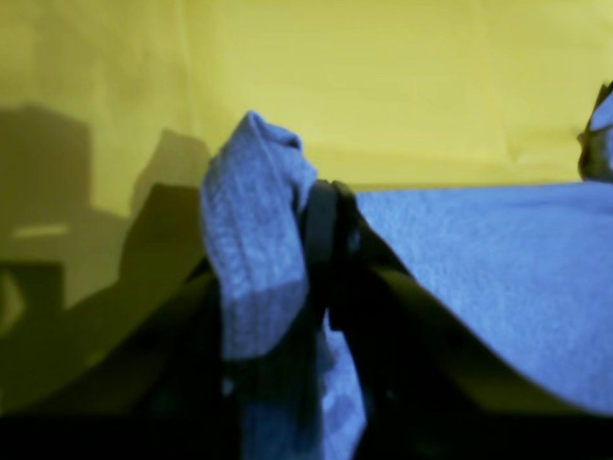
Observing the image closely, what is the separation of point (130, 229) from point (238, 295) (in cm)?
7.0

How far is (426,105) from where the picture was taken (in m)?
0.220

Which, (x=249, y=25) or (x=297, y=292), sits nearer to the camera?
(x=297, y=292)

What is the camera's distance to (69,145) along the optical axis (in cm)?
12.5

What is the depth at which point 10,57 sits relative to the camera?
0.391 feet

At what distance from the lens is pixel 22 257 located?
116mm

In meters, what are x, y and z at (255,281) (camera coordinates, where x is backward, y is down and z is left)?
(-0.088, 0.013, 0.013)

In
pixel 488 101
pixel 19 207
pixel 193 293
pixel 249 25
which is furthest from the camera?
pixel 488 101

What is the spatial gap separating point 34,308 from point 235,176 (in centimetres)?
8.8

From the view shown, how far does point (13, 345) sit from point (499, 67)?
1.054 feet

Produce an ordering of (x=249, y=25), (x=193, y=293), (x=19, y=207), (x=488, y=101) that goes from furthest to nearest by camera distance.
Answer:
(x=488, y=101) → (x=249, y=25) → (x=19, y=207) → (x=193, y=293)

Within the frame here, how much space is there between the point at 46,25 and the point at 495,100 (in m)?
0.263

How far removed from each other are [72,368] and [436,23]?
274 mm

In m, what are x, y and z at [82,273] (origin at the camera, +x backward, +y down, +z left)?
(-0.124, 0.016, 0.081)

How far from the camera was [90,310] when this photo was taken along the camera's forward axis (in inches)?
4.86

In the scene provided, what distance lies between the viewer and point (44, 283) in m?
0.118

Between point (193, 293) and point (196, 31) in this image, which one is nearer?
point (193, 293)

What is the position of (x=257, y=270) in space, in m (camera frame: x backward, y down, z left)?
(-0.089, 0.010, 0.013)

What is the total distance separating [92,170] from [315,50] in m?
0.125

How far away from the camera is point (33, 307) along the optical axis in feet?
0.381

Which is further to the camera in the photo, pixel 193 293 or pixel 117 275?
pixel 117 275

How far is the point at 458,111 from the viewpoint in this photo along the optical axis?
232 millimetres

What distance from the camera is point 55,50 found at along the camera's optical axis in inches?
4.93
